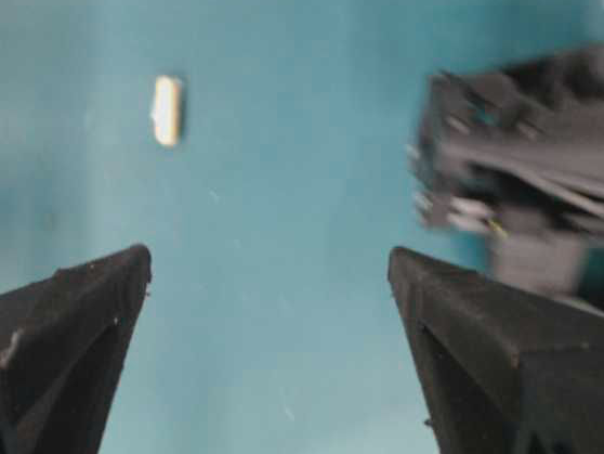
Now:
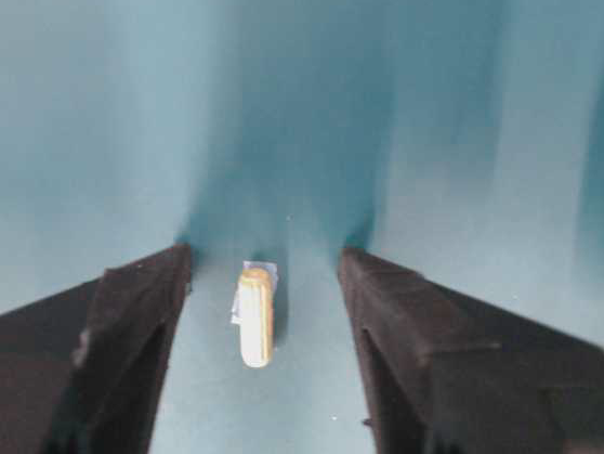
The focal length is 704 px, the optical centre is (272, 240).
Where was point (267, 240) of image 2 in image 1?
[181, 63]
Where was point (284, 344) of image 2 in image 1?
[186, 138]
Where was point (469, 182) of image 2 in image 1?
[301, 33]
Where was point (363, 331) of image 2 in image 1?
on the gripper
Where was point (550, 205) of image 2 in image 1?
[348, 52]
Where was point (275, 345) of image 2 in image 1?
[180, 138]
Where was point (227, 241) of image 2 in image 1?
[156, 62]
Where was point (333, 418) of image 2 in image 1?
[215, 197]
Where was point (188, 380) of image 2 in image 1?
[122, 162]
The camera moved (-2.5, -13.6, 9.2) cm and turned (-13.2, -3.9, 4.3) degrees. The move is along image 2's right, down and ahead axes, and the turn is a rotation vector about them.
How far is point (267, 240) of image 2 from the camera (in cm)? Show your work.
In image 1: (181, 63)
Lens distortion: small
With the camera's turn undone = (181, 63) rotated by (13.2, 3.9, -4.3) degrees = (203, -115)
Disparity in y = -115 - 240 = -355 px
Pixels from centre = -115 - 240 = -355 px
Depth = (focal length * move down - pixels from centre * move ahead) / disparity = (704 * (-13.6) - (-355) * 9.2) / (-355) = (-9574.4 - (-3266)) / (-355) = -6308.4 / (-355) = 17.8 cm
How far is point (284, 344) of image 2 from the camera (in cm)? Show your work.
In image 1: (186, 138)
Lens distortion: small
With the camera's turn undone = (186, 138) rotated by (13.2, 3.9, -4.3) degrees = (217, -30)
Disparity in y = -30 - 344 = -374 px
Pixels from centre = -30 - 240 = -270 px
Depth = (focal length * move down - pixels from centre * move ahead) / disparity = (704 * (-13.6) - (-270) * 9.2) / (-374) = (-9574.4 - (-2484)) / (-374) = -7090.4 / (-374) = 19.0 cm
